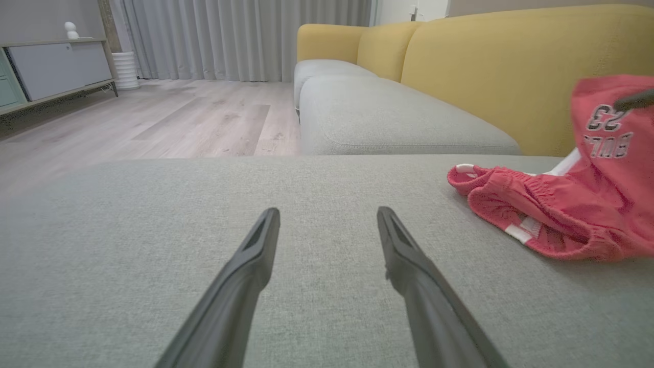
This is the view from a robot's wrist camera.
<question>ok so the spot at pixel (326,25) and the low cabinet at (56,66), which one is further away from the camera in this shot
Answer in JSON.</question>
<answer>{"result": "spot at pixel (326,25)"}</answer>
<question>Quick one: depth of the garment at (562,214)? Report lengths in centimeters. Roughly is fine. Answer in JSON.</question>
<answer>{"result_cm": 20}</answer>
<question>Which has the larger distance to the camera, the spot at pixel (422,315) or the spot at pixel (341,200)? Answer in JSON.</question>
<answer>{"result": "spot at pixel (341,200)"}</answer>
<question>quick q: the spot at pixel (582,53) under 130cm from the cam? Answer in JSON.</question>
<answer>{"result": true}</answer>
